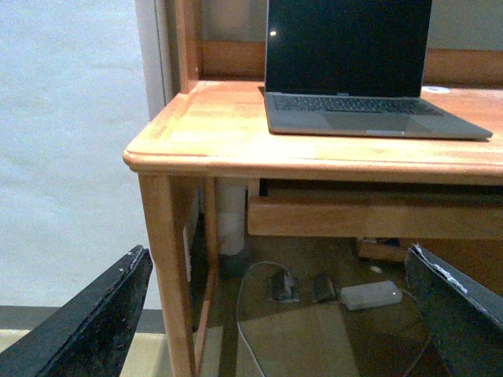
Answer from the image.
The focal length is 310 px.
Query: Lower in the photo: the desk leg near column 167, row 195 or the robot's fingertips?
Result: The robot's fingertips.
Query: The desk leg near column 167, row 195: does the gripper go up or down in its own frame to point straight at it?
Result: Down.
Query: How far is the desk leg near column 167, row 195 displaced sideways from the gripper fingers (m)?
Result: Left by 0.114m.
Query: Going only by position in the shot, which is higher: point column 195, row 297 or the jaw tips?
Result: The jaw tips.
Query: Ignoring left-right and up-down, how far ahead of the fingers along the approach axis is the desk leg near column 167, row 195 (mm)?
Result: 263mm.
